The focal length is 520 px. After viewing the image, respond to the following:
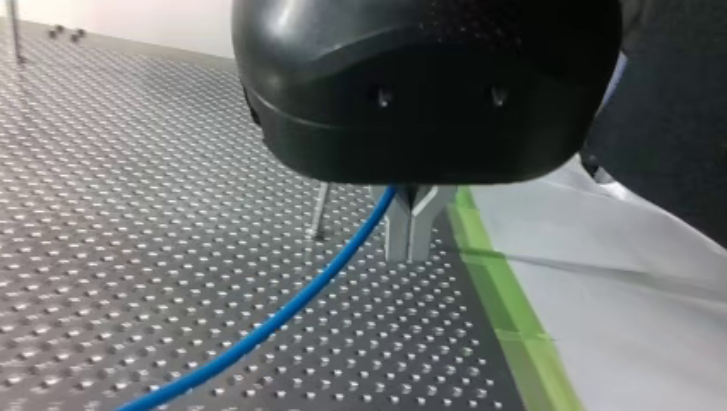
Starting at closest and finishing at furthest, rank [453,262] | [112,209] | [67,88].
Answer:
[112,209]
[453,262]
[67,88]

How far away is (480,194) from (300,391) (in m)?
0.393

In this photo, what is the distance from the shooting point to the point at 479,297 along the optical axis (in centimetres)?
48.6

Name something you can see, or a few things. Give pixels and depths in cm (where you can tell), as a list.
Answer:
- cable [283,309]
- perforated table [129,213]: 46.8 cm

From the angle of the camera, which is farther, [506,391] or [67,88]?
[67,88]

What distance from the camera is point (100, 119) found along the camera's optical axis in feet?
1.949

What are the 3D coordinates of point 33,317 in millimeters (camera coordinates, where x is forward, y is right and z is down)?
(354, -228, 65)

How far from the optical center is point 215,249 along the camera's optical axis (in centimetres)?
45.5

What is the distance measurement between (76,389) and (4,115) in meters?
0.381

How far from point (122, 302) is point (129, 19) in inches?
29.16

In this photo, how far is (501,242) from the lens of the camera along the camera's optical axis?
579 millimetres

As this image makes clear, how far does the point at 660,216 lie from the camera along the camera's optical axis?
76.2 cm

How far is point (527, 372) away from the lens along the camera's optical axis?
0.420 metres

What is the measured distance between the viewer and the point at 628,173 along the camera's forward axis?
83.6cm

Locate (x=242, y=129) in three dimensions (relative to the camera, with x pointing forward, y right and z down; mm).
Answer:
(658, -160, -117)

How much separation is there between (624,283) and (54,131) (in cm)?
63.6

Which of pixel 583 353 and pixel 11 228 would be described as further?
pixel 583 353

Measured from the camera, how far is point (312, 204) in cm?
55.2
